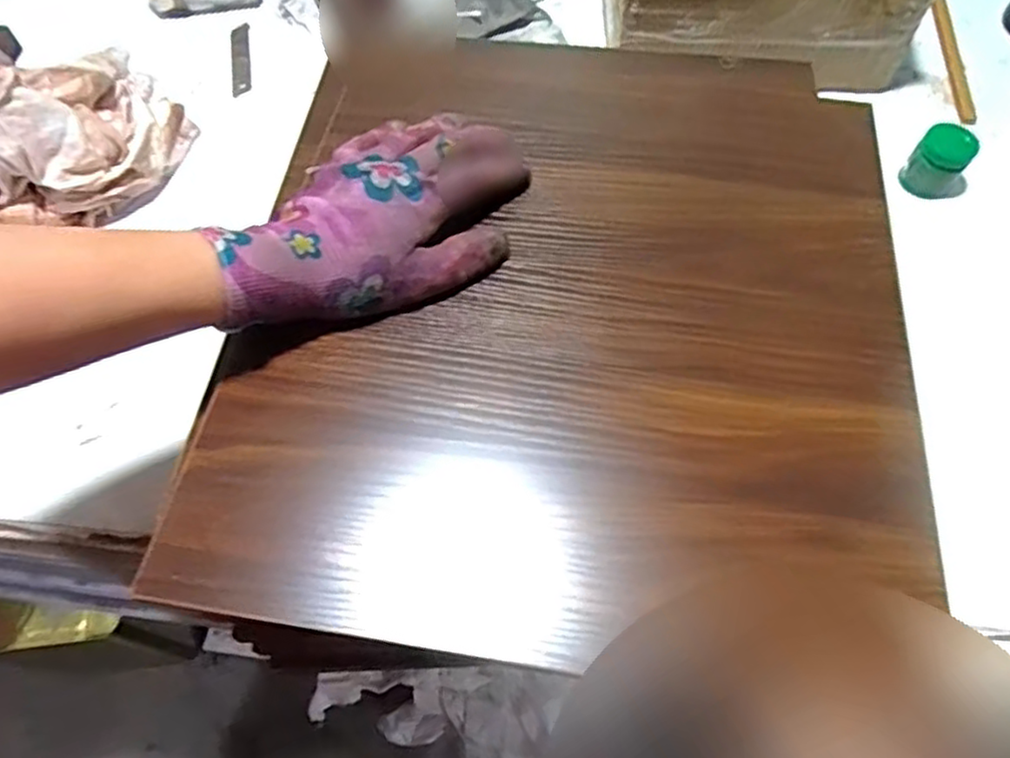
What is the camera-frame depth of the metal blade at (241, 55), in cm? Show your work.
Edge pixels: (239, 25), (242, 94)
Physical size across the view ≈ 6.4 cm
Apparent size = sqrt((242 - 239)^2 + (94 - 25)^2) = 69 px
Focal length ≈ 690 px
Distance = focal length * physical size / apparent size = 690 * 6.4 / 69 = 64.0 cm
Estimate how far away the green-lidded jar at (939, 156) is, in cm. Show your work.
Edge pixels: (952, 123), (924, 199)
Physical size across the view ≈ 6.5 cm
Apparent size = sqrt((952 - 924)^2 + (199 - 123)^2) = 81 px
Distance = focal length * physical size / apparent size = 690 * 6.5 / 81 = 55.4 cm
